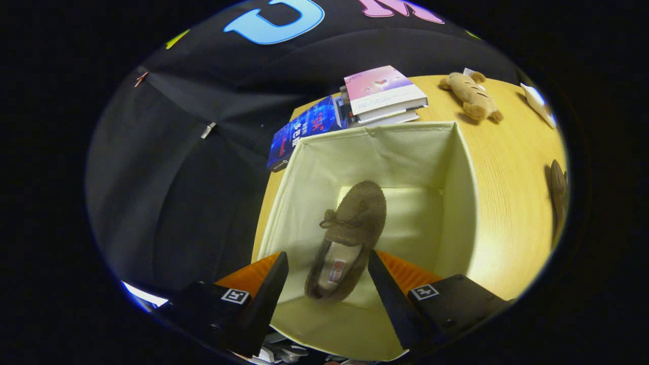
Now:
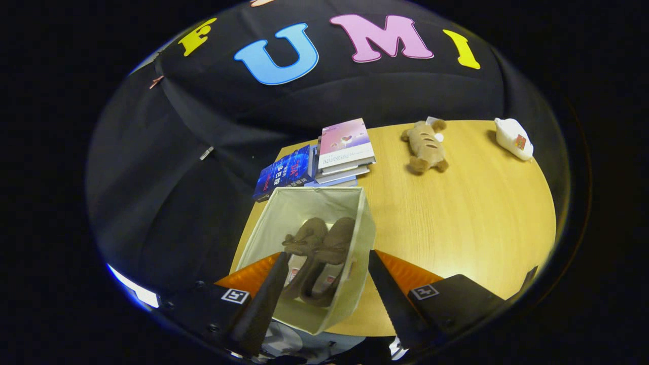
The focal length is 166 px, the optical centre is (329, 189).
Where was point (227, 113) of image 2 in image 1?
[225, 84]
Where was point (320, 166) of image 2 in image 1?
[355, 112]
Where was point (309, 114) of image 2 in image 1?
[323, 69]
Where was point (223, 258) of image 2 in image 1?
[242, 250]
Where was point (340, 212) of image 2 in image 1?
[406, 169]
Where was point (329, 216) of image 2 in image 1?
[386, 177]
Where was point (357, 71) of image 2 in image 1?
[371, 24]
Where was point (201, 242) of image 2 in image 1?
[215, 232]
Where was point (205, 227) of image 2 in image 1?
[218, 214]
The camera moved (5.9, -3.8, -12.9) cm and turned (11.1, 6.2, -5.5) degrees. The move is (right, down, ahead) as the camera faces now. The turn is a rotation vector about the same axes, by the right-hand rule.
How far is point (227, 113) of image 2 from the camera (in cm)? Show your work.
In image 1: (225, 84)
Lens distortion: too large to triangulate
Depth by eye ≈ 67.3 cm
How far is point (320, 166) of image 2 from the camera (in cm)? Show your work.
In image 1: (355, 112)
Lens distortion: too large to triangulate
Depth by eye ≈ 45.7 cm
